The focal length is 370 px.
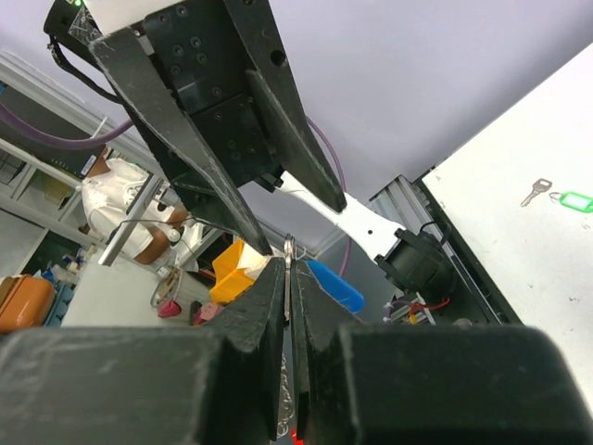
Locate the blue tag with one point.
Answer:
(334, 286)

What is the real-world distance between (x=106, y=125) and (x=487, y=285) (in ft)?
2.233

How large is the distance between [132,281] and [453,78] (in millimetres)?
2638

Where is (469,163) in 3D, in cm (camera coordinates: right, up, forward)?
(33.3, 11.0, 69.2)

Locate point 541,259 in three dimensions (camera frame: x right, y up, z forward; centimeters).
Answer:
(34.8, -5.3, 50.8)

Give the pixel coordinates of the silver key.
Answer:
(289, 253)

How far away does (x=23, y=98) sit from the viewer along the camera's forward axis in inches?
28.25

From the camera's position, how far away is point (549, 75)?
69.7cm

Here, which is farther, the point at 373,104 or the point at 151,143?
the point at 373,104

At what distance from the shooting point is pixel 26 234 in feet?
8.679

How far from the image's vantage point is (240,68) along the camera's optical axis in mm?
194

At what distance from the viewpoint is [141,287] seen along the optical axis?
2.737 metres

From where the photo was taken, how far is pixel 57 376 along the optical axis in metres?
0.031

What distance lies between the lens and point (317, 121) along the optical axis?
0.709 meters

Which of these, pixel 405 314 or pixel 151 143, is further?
pixel 405 314

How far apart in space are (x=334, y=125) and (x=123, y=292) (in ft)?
7.887

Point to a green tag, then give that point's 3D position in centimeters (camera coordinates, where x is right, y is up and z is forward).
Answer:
(574, 200), at (40.0, 2.9, 51.4)

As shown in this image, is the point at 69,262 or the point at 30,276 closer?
the point at 30,276

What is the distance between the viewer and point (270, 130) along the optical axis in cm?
20.2

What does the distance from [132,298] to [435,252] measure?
2.579 meters
